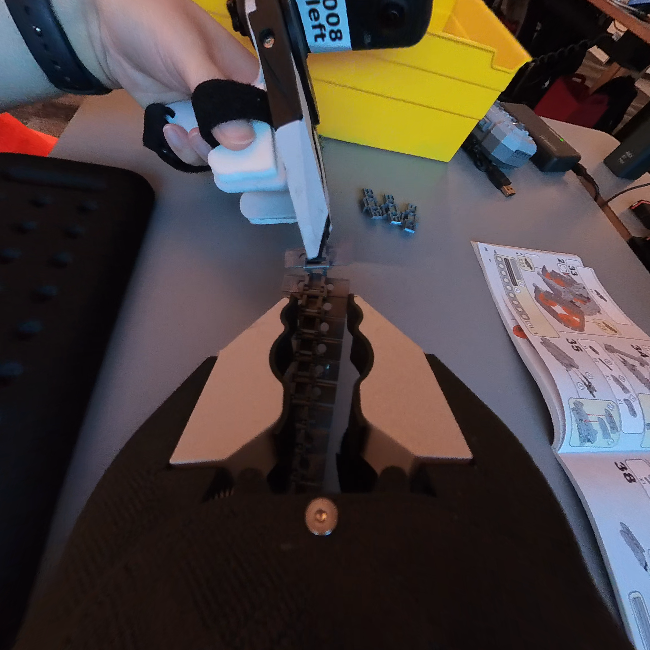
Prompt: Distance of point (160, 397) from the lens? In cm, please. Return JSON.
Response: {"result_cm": 15.0}

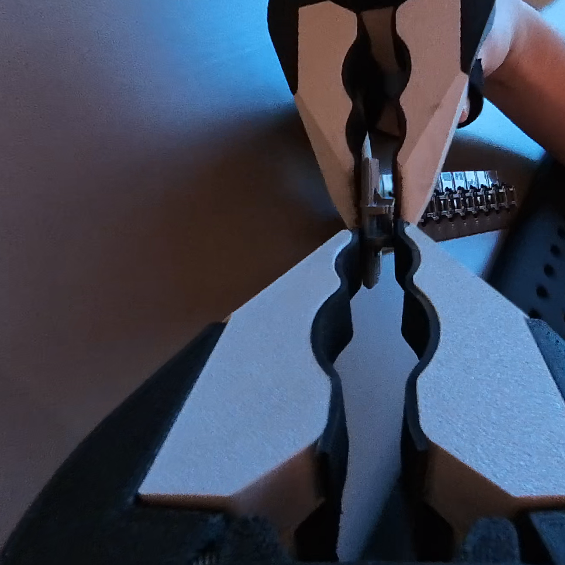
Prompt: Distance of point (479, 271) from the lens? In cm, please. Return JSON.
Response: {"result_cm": 26.4}

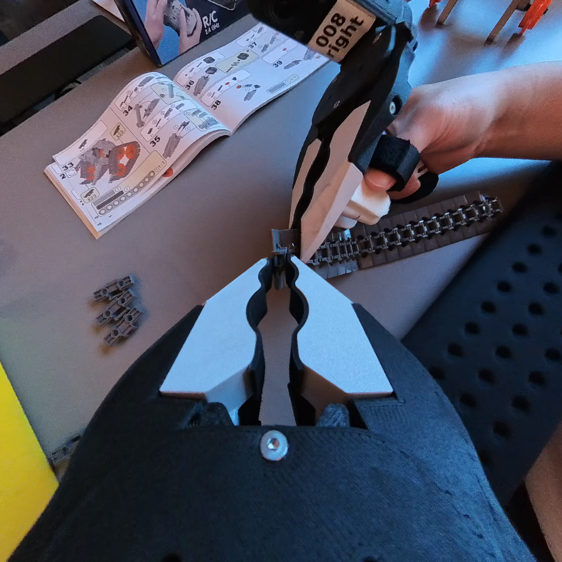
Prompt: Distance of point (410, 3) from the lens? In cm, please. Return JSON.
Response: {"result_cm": 31.5}

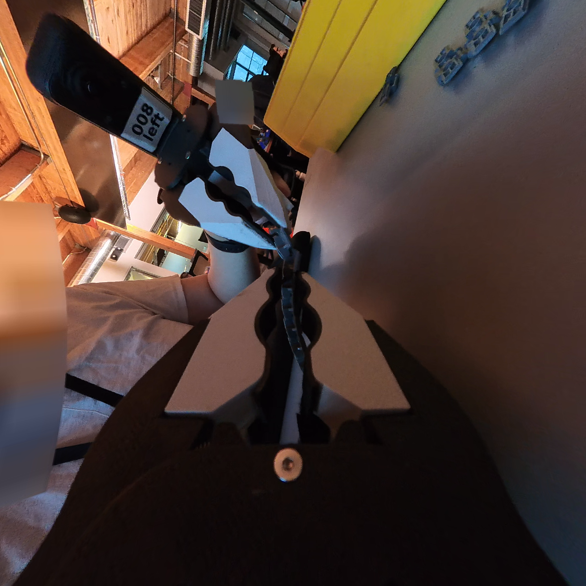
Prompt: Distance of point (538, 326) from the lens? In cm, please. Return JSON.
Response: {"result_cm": 7.8}

